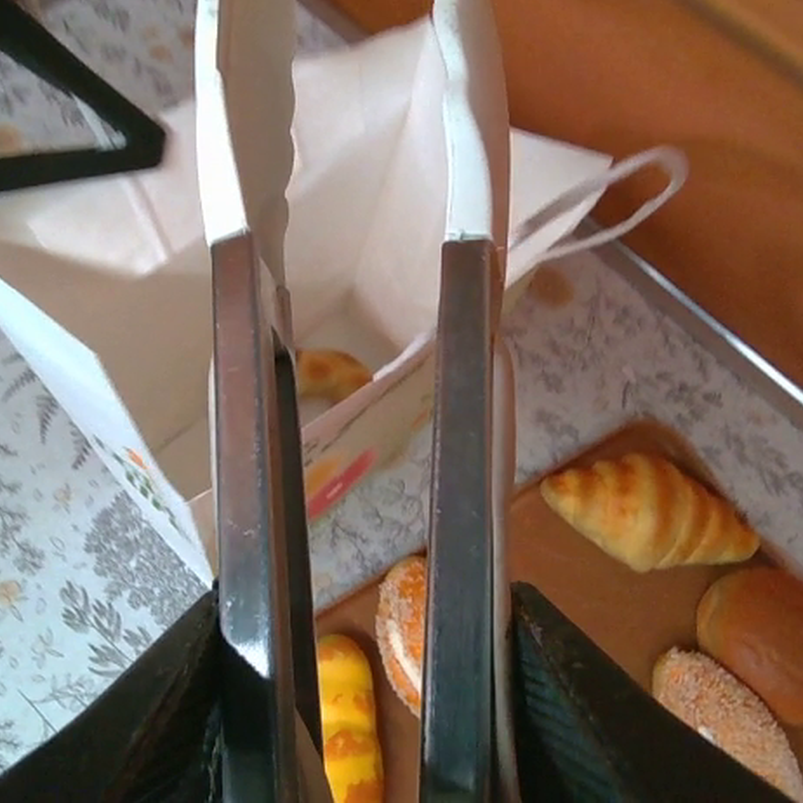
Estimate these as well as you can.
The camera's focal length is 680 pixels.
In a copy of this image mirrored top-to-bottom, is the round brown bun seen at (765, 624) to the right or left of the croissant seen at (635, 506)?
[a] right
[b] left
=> [a]
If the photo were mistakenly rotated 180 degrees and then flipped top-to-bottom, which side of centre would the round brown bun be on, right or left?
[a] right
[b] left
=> [b]
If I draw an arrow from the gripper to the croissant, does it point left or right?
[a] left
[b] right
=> [b]
